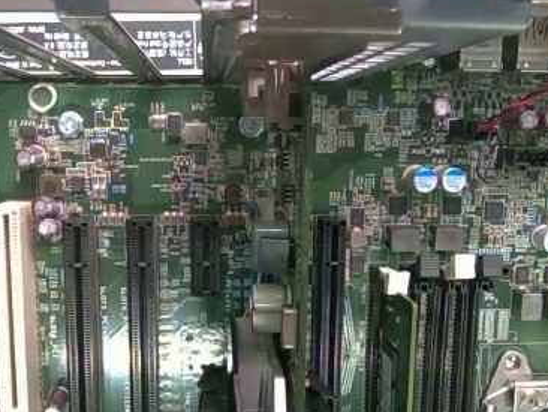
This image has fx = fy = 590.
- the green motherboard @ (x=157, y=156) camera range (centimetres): 19
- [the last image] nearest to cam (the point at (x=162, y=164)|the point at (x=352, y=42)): point at (x=352, y=42)
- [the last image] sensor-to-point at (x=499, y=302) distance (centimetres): 21
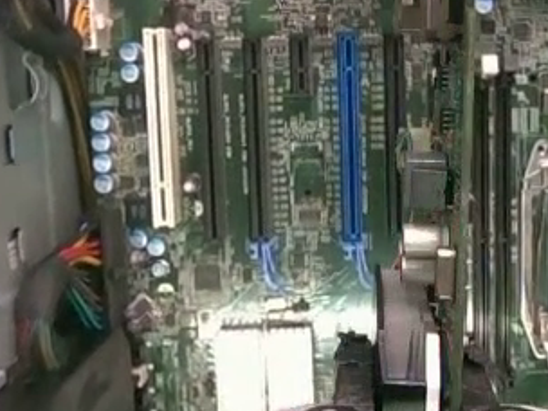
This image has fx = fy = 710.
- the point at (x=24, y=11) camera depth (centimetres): 26
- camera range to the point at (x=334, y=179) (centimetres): 32
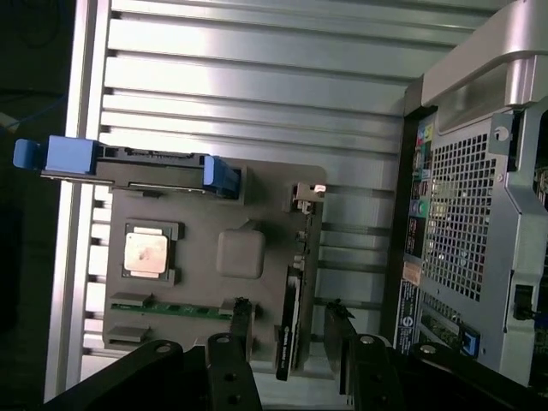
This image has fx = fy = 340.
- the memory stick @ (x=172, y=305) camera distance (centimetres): 35
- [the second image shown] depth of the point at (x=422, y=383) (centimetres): 13
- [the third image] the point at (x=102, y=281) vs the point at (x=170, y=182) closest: point at (x=170, y=182)
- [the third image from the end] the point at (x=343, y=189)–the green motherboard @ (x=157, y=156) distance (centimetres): 6
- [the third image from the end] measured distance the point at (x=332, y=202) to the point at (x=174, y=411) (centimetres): 9
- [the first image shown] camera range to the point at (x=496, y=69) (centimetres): 18
